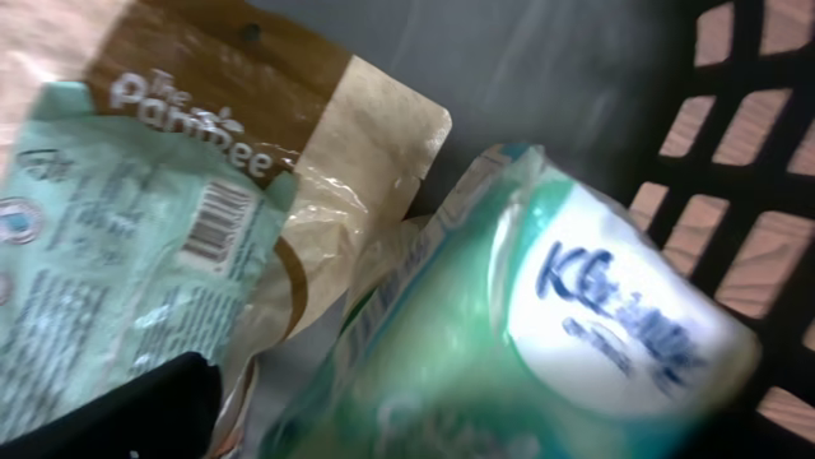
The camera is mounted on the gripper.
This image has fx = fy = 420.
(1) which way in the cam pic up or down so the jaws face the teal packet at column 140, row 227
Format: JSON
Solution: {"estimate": "up"}
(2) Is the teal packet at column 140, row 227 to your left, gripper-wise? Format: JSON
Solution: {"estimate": true}
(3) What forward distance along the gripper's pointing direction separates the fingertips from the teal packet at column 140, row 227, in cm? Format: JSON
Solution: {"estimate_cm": 4.0}
